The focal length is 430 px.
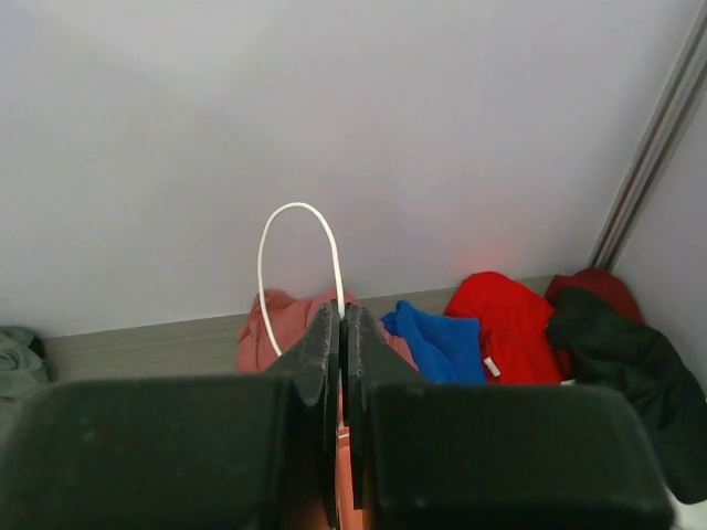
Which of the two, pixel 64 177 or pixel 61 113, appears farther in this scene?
pixel 64 177

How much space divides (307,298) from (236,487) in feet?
2.393

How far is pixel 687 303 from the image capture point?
0.563 metres

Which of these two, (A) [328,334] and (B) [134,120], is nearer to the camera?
(A) [328,334]

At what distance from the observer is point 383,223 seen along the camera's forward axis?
0.648 meters

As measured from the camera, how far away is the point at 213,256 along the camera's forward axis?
66.5 centimetres

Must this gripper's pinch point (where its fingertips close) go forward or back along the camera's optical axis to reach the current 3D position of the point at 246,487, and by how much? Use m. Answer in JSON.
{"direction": "back", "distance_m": 0.118}

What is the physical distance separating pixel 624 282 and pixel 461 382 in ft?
1.073

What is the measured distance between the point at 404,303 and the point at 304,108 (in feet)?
1.115

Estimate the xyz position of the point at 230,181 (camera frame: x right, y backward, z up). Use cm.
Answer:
(-16.5, -57.2, 11.0)

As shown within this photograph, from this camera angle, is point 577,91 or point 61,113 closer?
point 61,113

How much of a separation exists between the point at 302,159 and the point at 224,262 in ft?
0.734

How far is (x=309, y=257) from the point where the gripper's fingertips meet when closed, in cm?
54.0

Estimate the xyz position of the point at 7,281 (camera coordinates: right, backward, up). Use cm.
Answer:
(-54.0, -66.5, -2.6)

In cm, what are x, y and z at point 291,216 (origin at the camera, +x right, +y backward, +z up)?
(-9.2, -62.2, 6.8)

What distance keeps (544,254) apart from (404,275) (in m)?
0.238

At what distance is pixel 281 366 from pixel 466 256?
25.86 inches

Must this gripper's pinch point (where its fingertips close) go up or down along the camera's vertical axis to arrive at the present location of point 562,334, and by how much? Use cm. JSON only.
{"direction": "down", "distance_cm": 7.0}

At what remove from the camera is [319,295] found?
75.3cm

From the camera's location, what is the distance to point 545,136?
561 mm

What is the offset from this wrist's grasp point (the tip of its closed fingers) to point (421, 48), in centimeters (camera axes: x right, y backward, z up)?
(7.5, -31.9, 25.4)

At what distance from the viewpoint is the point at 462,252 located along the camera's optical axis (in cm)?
70.6

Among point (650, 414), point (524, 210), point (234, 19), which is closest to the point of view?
point (234, 19)

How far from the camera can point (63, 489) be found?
0.029m

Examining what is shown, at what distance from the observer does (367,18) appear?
1.454 feet

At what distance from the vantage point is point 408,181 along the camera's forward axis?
0.596 metres

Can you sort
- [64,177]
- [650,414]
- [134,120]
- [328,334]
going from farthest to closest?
[64,177] > [134,120] > [650,414] > [328,334]
